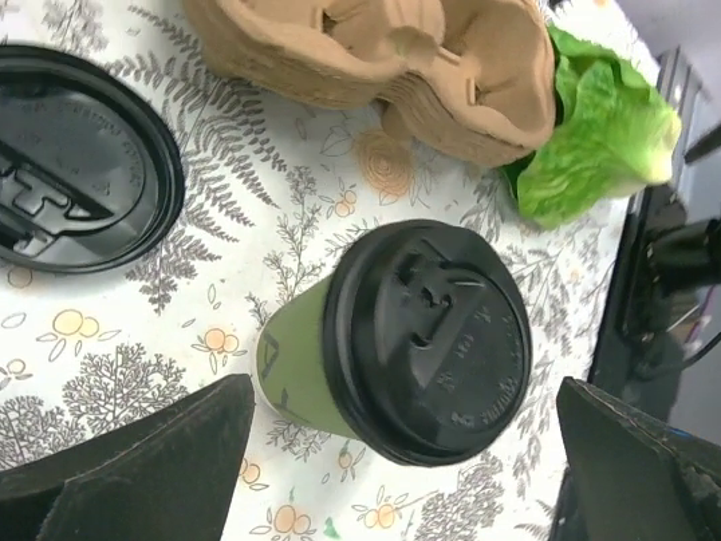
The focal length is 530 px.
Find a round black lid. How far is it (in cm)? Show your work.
Position in the image: (86, 157)
Edges: (87, 62), (87, 271)
Size in the image = 271 - 62 = 209 px
Real size ≈ 8.6 cm
Depth = focal length * real size / size in the image = 530 * 8.6 / 209 = 21.8 cm
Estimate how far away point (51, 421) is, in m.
0.206
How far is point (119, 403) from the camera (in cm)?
22.1
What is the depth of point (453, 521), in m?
0.323
